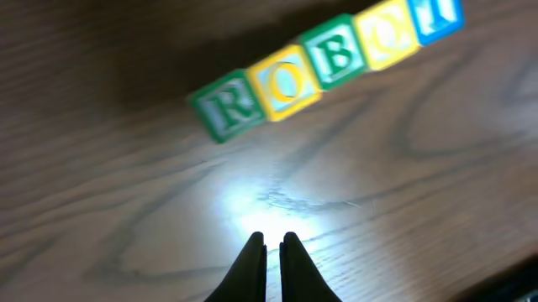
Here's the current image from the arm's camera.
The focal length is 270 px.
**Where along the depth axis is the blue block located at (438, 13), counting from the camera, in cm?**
14.5 cm

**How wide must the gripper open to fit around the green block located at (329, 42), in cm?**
2.8 cm

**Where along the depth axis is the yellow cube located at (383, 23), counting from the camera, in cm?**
14.0 cm

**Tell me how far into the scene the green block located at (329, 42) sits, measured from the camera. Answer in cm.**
13.7 cm

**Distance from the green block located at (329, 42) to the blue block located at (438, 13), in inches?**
2.5 in

